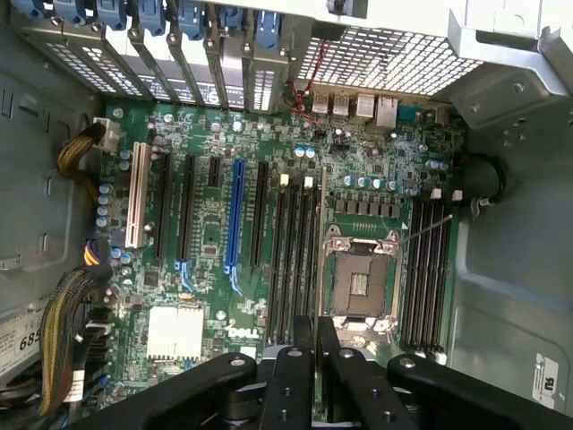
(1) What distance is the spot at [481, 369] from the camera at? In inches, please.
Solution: about 11.2in
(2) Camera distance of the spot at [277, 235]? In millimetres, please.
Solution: about 310mm
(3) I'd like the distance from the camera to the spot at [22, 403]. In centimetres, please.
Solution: about 23.4cm
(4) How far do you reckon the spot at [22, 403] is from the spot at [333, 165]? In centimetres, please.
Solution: about 29.0cm
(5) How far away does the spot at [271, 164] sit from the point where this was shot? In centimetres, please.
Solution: about 31.0cm
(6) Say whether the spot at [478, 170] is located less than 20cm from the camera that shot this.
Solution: no
